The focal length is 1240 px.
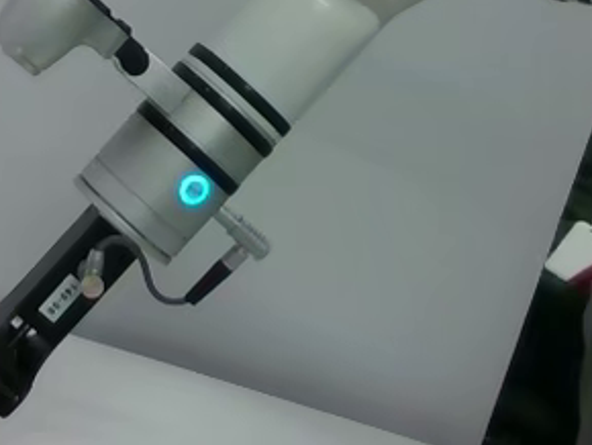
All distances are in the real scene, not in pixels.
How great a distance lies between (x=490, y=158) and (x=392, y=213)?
0.069 m

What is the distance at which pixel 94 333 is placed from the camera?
810 mm

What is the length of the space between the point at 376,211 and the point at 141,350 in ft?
0.582

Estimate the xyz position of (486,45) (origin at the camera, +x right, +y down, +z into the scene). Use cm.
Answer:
(11.6, -10.9, 77.3)

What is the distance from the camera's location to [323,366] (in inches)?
32.28

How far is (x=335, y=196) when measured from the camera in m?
0.795

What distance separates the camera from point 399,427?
2.718 feet

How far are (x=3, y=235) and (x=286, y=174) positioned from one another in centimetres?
18.8

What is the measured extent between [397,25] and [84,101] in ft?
0.656

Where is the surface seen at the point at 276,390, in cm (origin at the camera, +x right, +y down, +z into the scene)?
(-1.3, 11.0, 82.1)

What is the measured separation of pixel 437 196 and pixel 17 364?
351 millimetres

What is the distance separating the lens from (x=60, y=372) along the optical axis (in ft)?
2.413

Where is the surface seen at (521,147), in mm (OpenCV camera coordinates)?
(139, -47, 790)

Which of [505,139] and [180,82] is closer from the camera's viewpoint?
[180,82]

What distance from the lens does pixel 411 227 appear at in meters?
0.801

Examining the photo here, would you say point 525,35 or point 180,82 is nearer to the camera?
point 180,82

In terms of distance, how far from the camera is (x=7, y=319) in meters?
0.517

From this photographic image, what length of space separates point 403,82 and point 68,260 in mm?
325

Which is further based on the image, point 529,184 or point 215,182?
point 529,184

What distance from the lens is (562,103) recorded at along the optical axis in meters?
0.783

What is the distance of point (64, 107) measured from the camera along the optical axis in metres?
0.775
